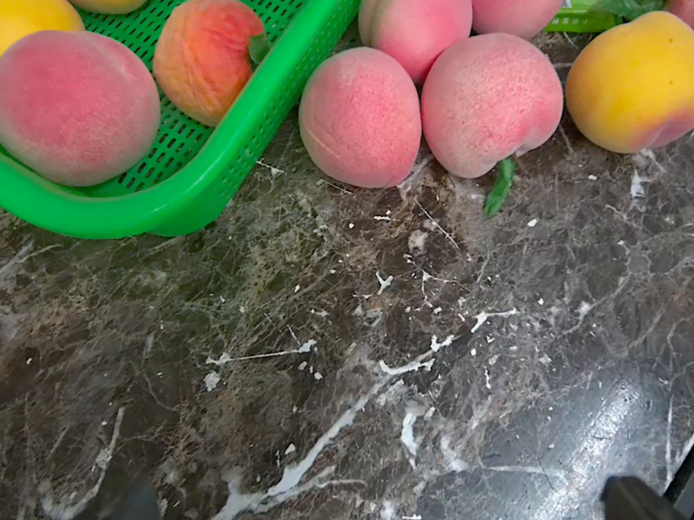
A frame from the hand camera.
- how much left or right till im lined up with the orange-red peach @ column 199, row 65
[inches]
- 4.0 in to the left
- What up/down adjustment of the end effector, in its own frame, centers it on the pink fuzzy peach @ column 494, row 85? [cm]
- 3.9 cm up
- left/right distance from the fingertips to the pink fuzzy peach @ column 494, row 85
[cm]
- 6.6 cm to the right
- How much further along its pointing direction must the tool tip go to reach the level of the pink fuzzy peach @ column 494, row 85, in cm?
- around 20.5 cm
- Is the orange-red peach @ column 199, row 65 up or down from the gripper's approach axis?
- up
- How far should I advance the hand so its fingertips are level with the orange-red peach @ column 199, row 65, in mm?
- around 216 mm
